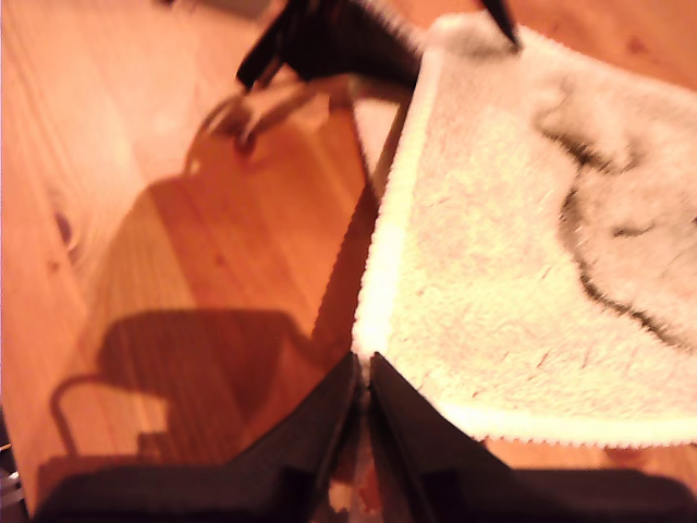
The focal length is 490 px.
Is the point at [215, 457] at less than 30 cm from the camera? yes
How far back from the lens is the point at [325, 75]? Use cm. I'd say 24.2 cm.
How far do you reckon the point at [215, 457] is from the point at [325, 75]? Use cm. Approximately 18.2 cm.
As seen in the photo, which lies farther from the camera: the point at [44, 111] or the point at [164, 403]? The point at [44, 111] lies farther out.
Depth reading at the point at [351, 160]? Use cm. I'd estimate 27.5 cm.
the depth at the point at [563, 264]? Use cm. About 24.7 cm.
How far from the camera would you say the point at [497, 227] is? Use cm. Close to 24.7 cm.
